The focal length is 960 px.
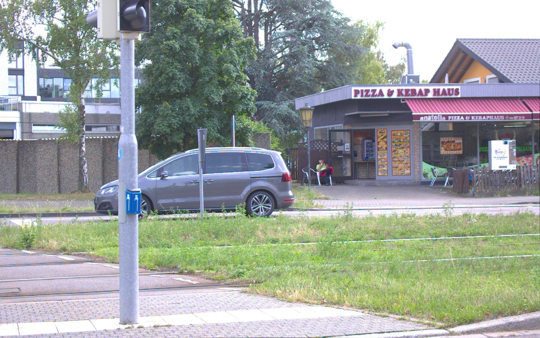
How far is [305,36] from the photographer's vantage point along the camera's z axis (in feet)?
202

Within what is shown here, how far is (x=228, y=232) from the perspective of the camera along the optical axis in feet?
53.7

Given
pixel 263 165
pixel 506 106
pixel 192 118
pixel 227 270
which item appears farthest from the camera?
pixel 506 106

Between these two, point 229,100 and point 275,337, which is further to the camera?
point 229,100

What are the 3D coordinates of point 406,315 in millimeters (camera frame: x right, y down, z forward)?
(1193, 1282, 8309)

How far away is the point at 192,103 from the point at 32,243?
58.9 feet

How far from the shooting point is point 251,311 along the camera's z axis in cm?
884

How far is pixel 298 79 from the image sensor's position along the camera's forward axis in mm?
62256

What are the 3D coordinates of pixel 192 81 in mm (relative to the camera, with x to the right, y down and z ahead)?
(-2602, -2860, 33179)

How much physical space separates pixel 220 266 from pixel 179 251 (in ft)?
7.03

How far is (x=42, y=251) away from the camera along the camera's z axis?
49.7 ft

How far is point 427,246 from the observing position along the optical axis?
14.4 metres

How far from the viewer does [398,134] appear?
3924 cm

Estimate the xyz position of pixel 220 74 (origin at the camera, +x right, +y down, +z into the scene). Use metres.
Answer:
(-1.65, -3.11, 33.03)

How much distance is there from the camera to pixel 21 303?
9.57m

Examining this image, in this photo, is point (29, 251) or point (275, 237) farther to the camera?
point (275, 237)

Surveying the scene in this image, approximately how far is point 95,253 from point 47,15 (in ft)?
83.1

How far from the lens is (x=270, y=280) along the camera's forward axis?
9.92 m

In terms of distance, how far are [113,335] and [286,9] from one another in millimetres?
56676

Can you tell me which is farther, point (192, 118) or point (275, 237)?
point (192, 118)

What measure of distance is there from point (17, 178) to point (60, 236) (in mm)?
25969

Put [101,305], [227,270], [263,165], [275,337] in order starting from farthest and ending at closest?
[263,165] → [227,270] → [101,305] → [275,337]

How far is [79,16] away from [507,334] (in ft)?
101
